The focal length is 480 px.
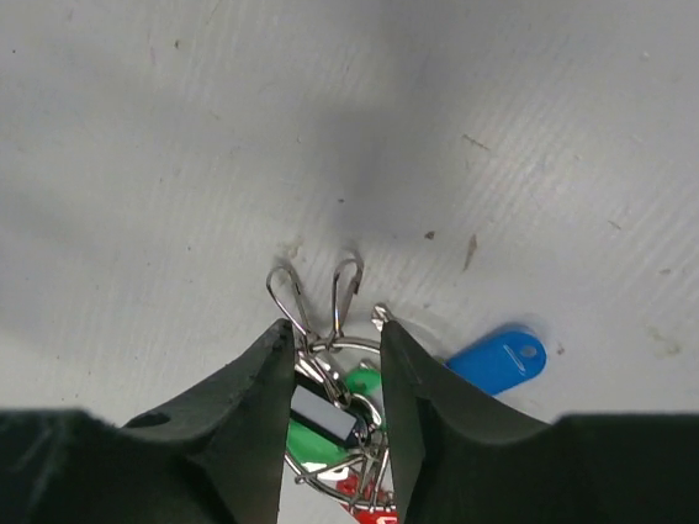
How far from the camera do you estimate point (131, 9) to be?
6.31 inches

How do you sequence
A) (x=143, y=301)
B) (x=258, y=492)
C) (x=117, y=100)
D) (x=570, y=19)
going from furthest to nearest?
1. (x=143, y=301)
2. (x=117, y=100)
3. (x=570, y=19)
4. (x=258, y=492)

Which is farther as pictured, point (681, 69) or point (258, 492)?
point (681, 69)

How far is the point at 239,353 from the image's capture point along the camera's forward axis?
8.28 inches

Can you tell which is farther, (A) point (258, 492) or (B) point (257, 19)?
(B) point (257, 19)

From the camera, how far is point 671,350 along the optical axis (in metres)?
0.187

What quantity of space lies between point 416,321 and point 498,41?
0.343 feet

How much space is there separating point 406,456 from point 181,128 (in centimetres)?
13.9

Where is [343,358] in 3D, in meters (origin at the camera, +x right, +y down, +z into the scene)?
(-0.003, 0.041, 0.205)

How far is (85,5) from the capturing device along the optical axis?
0.161 meters

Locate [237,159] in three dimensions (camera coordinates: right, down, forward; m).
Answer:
(-0.041, -0.038, 0.176)

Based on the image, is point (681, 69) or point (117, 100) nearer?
point (681, 69)

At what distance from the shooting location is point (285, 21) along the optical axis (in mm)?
157

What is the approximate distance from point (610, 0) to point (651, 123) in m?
0.041

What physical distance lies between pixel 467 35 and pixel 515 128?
34mm

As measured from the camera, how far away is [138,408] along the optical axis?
0.755ft

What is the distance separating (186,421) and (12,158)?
17.0 cm

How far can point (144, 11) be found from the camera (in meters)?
0.160

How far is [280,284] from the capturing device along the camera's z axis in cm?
19.5

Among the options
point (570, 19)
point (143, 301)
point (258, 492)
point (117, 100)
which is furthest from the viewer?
point (143, 301)

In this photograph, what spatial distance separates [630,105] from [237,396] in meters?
0.151

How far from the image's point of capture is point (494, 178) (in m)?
0.169

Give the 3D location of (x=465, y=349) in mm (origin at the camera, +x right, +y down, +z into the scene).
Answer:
(48, 36, 197)
